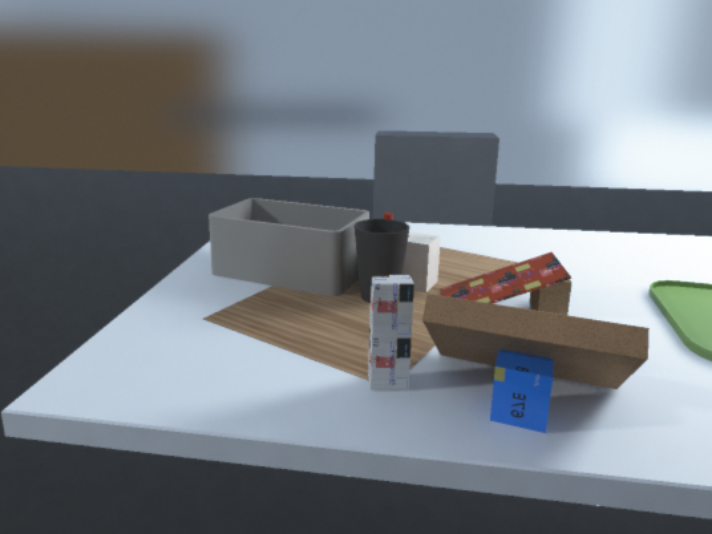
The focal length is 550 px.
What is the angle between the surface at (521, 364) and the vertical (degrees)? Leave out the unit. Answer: 89
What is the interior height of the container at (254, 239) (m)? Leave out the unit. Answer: 0.085
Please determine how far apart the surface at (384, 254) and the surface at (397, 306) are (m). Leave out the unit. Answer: 0.192
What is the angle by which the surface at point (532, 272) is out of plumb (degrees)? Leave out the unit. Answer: 66
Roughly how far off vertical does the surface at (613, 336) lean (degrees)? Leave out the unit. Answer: 39
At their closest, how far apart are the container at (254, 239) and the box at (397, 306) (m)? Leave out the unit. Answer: 0.203
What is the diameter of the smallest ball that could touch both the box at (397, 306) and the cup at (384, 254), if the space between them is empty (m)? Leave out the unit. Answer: 0.163
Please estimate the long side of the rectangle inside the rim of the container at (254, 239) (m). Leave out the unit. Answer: 0.199
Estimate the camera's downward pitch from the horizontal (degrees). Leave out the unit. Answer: 20
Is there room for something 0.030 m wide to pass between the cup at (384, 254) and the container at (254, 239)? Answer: no
